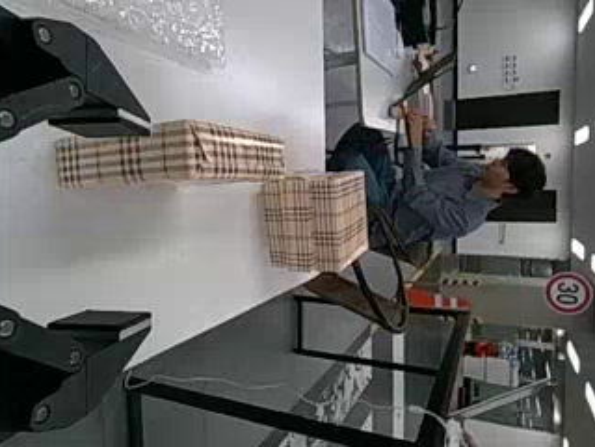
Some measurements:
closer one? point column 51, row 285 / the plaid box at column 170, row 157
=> The plaid box at column 170, row 157
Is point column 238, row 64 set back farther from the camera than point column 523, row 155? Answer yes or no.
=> No
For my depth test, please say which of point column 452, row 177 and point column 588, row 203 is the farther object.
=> Point column 588, row 203
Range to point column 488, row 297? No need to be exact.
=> 712 centimetres
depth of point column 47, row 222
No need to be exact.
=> 26 centimetres
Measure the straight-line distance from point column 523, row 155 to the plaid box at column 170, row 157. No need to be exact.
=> 178 centimetres
